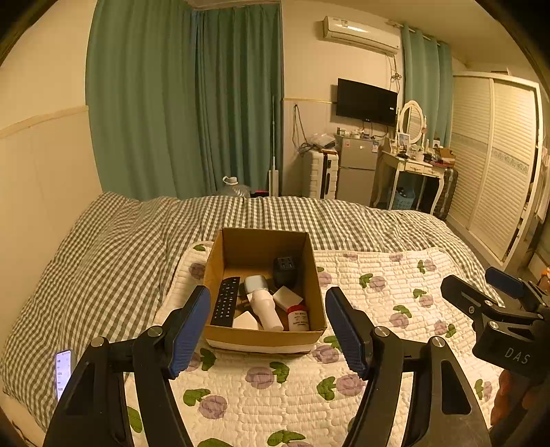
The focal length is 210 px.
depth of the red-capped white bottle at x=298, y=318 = 0.34 m
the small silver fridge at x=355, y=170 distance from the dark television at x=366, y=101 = 0.83 m
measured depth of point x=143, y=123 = 1.07 m
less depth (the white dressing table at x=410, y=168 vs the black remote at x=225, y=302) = the black remote
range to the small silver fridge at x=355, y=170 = 1.87 m
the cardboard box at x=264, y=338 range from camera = 0.28 m
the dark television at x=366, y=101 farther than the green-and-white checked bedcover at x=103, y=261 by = 1.36 m
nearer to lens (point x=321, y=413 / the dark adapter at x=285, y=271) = point x=321, y=413
